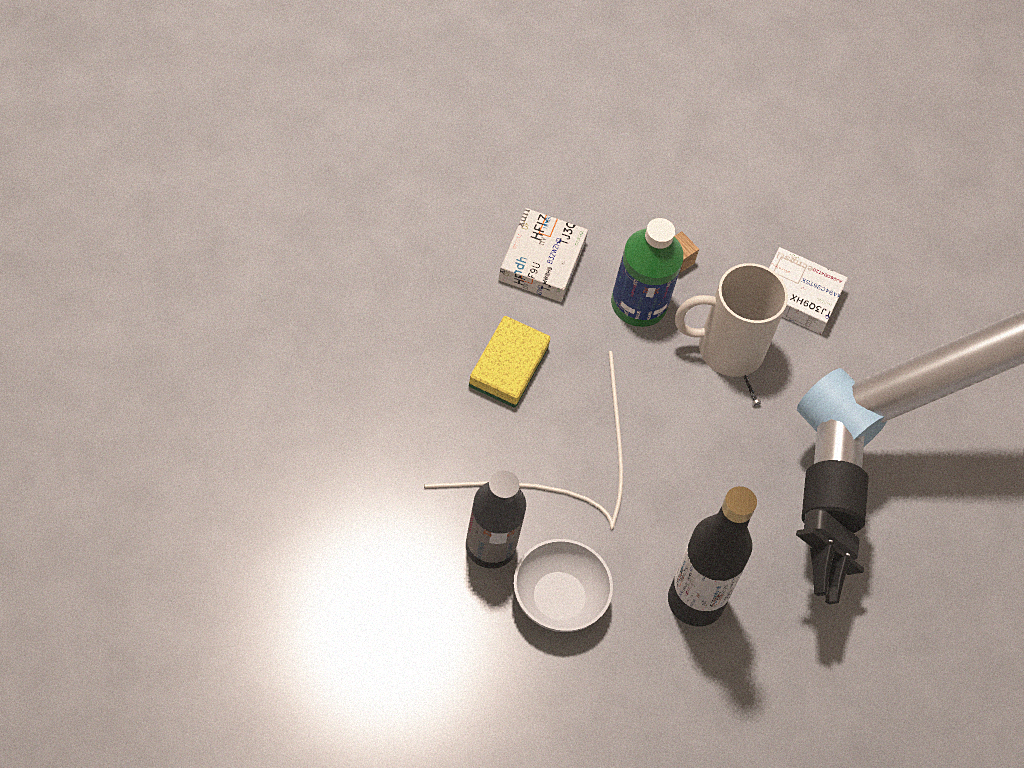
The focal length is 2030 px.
Measured point to point, the sponge at 509,361 and the bottle at 647,274 are 0.2 m apart.
The estimated depth of the bottle at 647,274 from the camera is 2.2 m.
The camera depth at the mug at 732,333 is 2.2 m.
The z-distance from the camera to the sponge at 509,361 is 2.2 m.
In the real scene, pixel 787,735 and the mug at 732,333 are separated by 0.4 m, point to point.
A string stretched from pixel 201,508 to pixel 493,209 would measure 0.5 m.
